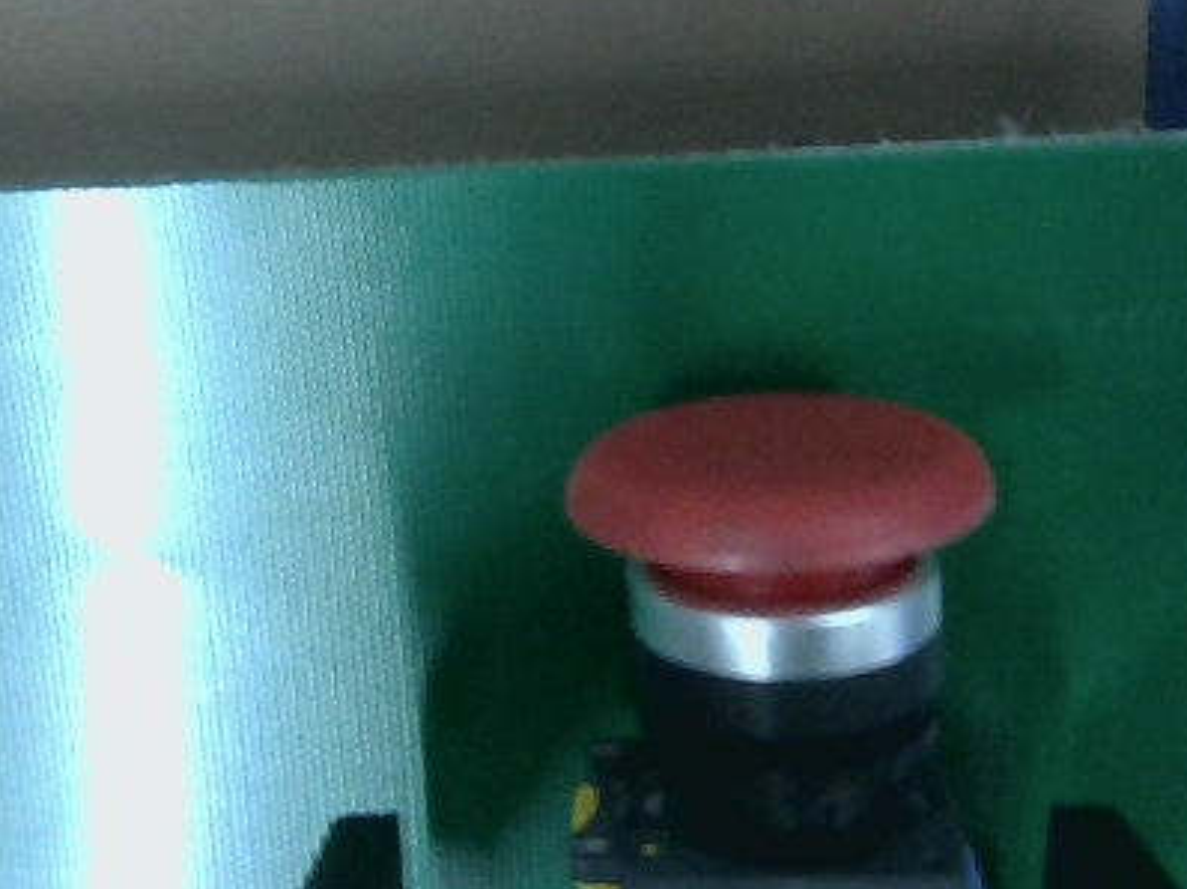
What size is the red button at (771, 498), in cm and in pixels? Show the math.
Actual span ≈ 4.2 cm
Edges: (568, 498), (994, 498)
Span in the image = 994 - 568 = 426 px
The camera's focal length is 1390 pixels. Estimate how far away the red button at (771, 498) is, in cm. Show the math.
Distance from the camera = focal length × actual span / span in the image = 1390 × 4.2 / 426 = 13.7 cm
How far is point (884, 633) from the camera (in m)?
0.13
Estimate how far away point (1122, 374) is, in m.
0.15
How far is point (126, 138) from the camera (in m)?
0.22
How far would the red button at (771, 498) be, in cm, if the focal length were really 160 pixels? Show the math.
Distance from the camera = focal length × actual span / span in the image = 160 × 4.2 / 426 = 1.6 cm
